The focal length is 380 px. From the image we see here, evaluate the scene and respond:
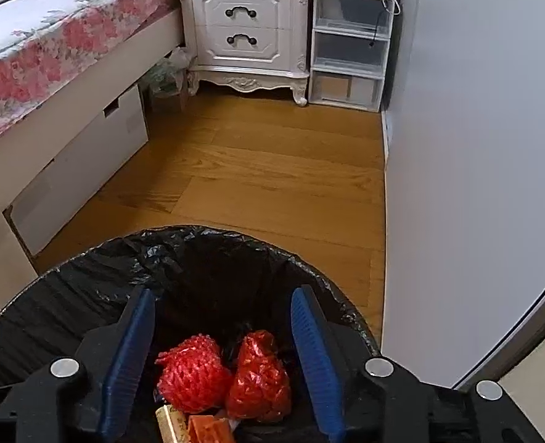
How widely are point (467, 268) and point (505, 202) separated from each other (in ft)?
0.366

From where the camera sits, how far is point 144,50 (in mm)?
1201

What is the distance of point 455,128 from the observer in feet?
1.797

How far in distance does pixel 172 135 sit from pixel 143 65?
29.3 centimetres

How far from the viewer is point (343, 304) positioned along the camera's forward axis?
0.234 metres

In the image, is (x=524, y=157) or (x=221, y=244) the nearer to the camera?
(x=221, y=244)

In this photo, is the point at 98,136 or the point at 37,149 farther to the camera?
the point at 98,136

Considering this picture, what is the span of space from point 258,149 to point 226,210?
327 millimetres

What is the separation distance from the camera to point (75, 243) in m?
0.994

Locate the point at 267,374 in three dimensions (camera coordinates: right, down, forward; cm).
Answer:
(-0.2, 10.7, 25.2)

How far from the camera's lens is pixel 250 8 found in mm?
1320

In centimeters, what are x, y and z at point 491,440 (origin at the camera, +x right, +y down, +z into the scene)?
(4.5, 4.4, 5.7)

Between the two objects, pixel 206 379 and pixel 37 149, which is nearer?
pixel 206 379

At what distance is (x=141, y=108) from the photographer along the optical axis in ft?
4.179

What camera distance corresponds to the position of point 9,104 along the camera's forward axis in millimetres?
664

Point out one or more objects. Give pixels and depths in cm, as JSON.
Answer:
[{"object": "brown tube", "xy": [174, 432], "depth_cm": 23.7}]

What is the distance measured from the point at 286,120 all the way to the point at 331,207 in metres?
0.515

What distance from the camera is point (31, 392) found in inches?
2.40
